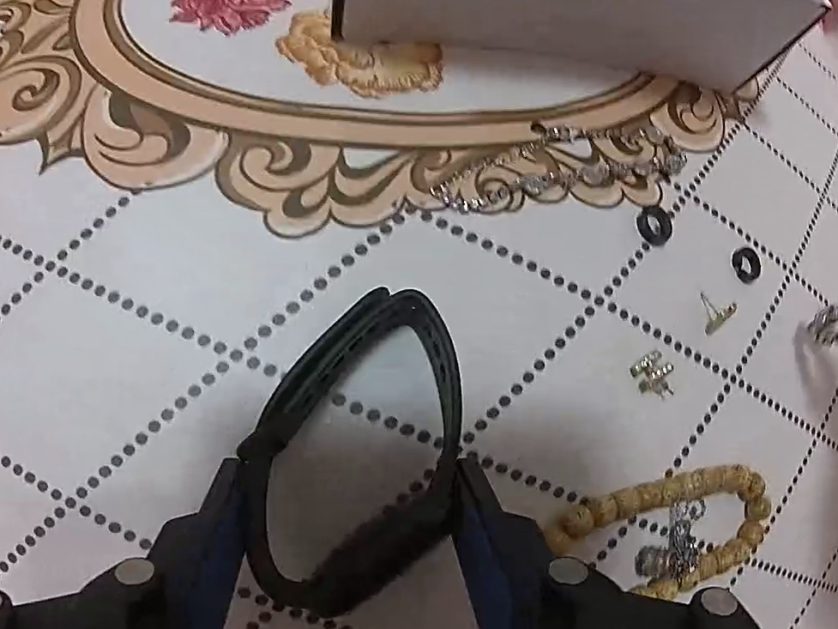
Is the width of the black wristband at (384, 546) above 100 mm? (yes/no)
Answer:
no
From the camera, how far is the black wristband at (384, 546)?
Answer:
Maybe 123 mm.
